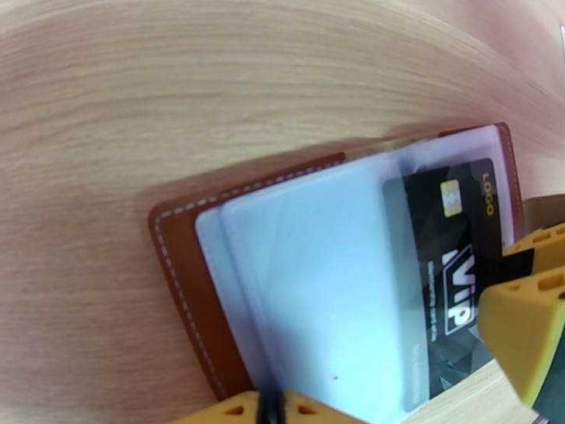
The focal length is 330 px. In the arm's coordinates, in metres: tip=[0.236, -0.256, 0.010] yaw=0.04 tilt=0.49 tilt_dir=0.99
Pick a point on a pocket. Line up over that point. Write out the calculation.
Pocket: pixel (446, 263)
Spot straight below the gripper: (266, 393)
Offset right in the picture ~ 0.060 m
Offset up in the picture ~ 0.041 m
Picture right, in the arm's axes = (cos(yaw), sin(yaw)) = (cos(0.04), sin(0.04)) = (0.999, 0.040)
Picture up, in the arm's axes = (-sin(yaw), cos(yaw)) = (-0.040, 0.999)
Move = offset right * picture right + offset up * picture up = 0.060 * (0.999, 0.040) + 0.041 * (-0.040, 0.999) = (0.058, 0.043) m
Goal = tip + move = (0.236, -0.256) + (0.058, 0.043) = (0.294, -0.213) m
Distance to move = sqrt(0.058**2 + 0.043**2) = 0.072 m
Lined up to begin with (within 0.02 m)? 0.072 >= 0.02, so no
